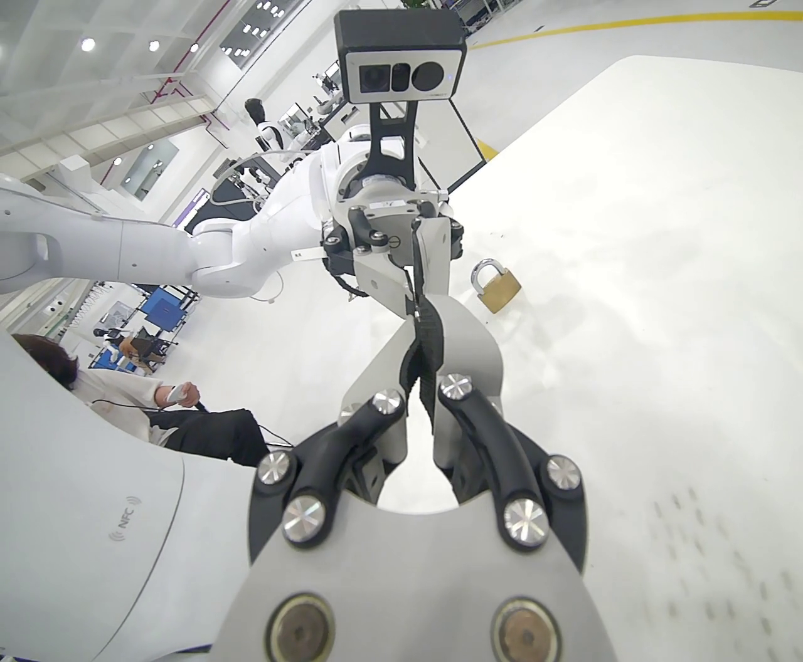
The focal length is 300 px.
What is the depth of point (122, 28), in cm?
319.1
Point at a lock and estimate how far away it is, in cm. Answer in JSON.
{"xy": [498, 289], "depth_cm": 33.1}
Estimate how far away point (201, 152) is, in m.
5.075
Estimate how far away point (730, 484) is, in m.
0.149
